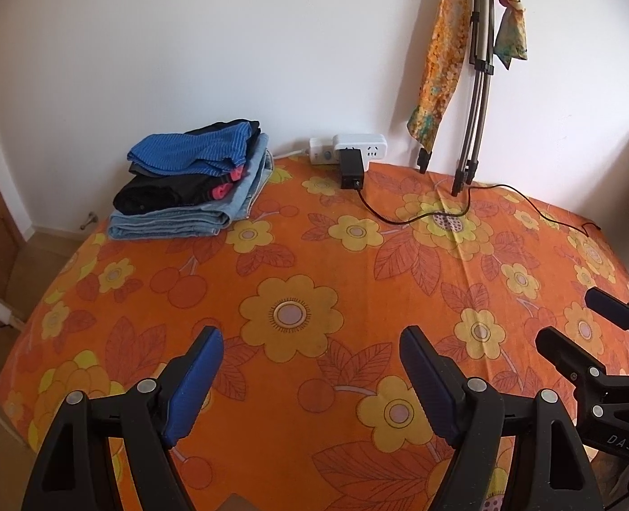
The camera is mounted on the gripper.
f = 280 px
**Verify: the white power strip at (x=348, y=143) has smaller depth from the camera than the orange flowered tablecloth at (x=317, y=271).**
No

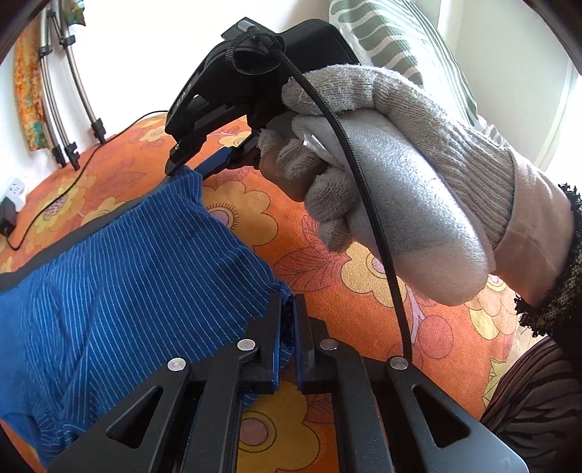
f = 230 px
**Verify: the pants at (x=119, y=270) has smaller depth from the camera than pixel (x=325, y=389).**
No

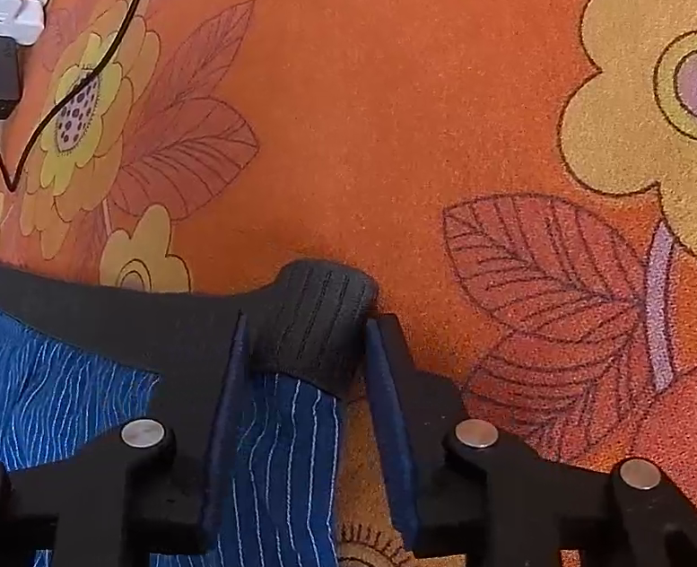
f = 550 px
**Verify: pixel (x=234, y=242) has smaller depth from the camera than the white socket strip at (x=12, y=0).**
Yes

